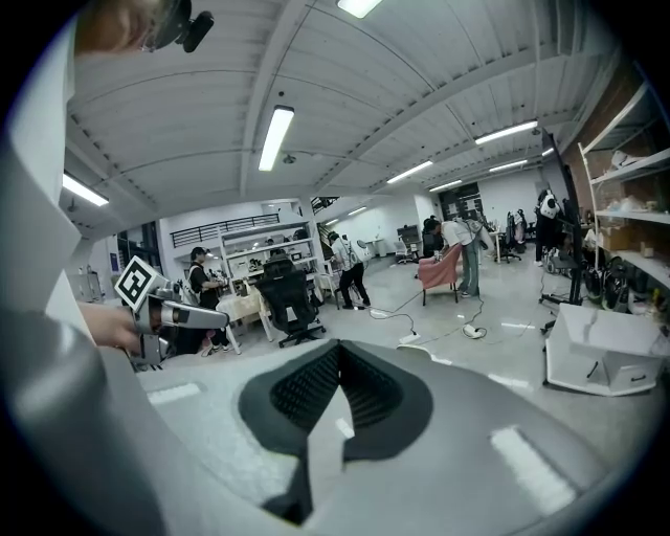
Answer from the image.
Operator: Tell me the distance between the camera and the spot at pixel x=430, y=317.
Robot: 6.2 ft.
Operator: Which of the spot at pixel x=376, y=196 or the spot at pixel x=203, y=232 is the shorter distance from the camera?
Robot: The spot at pixel x=376, y=196.
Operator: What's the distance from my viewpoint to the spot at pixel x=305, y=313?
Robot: 5.8 ft.
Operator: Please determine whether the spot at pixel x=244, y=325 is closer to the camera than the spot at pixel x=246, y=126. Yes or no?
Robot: No.
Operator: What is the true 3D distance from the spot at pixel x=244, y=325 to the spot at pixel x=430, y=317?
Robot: 10.9 ft.
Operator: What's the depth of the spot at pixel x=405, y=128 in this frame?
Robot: 7.3 ft.
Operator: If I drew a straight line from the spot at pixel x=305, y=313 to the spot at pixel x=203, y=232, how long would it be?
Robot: 27.7 ft.
